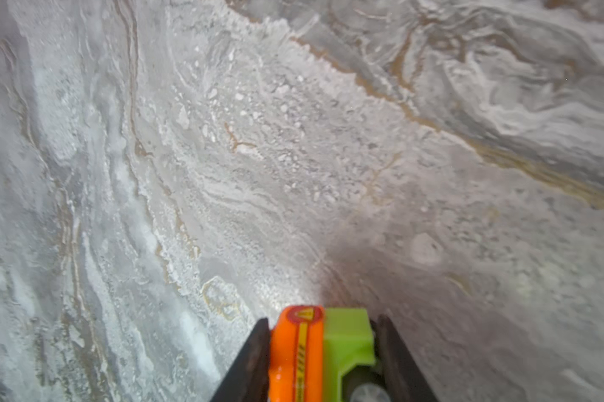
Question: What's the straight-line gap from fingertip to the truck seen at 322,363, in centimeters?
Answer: 1.5 centimeters

